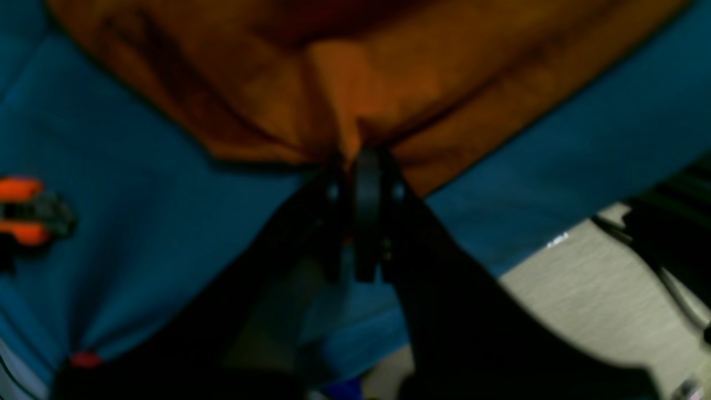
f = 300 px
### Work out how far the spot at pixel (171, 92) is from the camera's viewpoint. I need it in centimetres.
About 11.5 centimetres

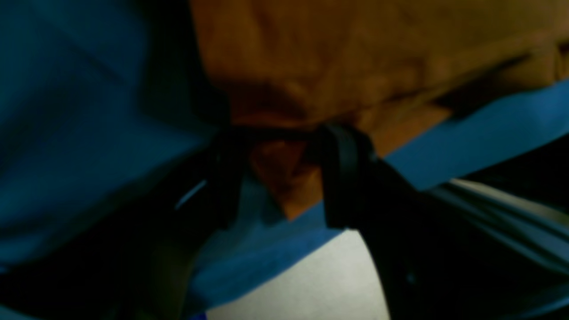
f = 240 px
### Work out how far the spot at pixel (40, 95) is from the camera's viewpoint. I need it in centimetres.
About 9.4 centimetres

